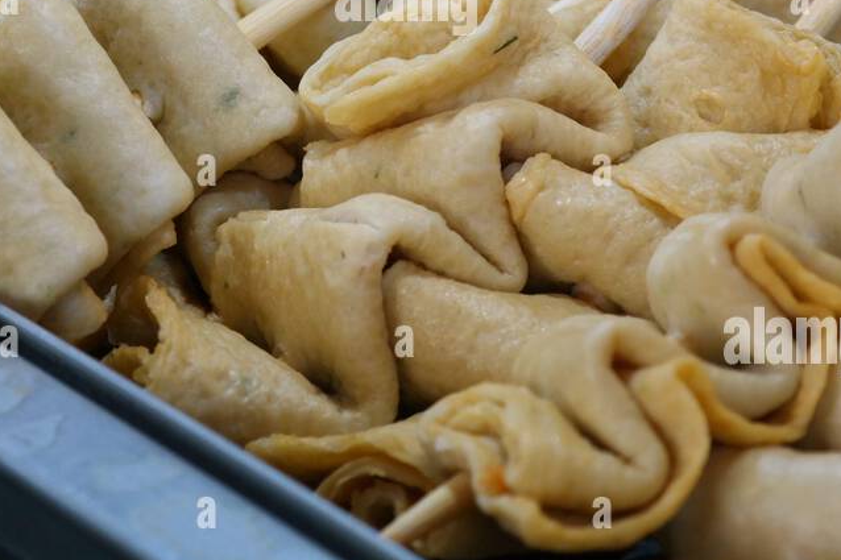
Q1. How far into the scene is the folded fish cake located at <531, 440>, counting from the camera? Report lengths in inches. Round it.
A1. Somewhere near 18 inches.

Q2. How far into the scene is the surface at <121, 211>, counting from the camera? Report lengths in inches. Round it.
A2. Somewhere near 21 inches.

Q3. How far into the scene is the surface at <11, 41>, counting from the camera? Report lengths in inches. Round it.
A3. Somewhere near 21 inches.

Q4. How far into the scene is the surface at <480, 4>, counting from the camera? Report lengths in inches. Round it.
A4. Somewhere near 21 inches.

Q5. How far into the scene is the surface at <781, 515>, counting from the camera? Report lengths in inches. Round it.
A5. Somewhere near 18 inches.

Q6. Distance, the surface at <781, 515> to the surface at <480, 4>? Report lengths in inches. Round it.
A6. Close to 5 inches.

